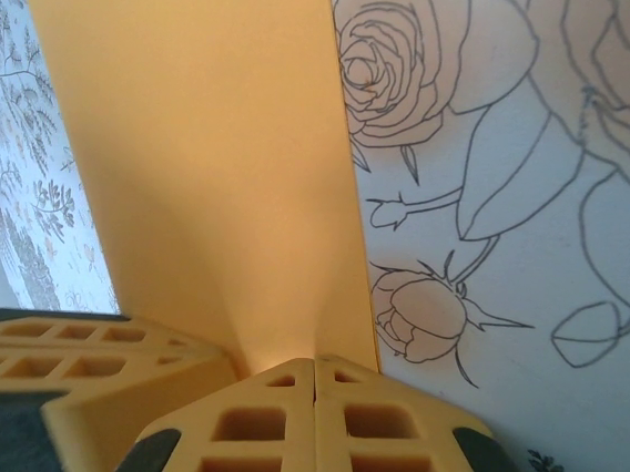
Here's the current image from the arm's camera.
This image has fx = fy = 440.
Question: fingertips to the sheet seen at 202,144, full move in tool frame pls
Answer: left: 0.025 m / up: 0.044 m / forward: 0.025 m

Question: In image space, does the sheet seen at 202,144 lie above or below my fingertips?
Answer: above

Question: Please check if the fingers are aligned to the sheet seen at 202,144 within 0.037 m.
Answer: no

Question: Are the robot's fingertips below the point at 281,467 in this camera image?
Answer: no

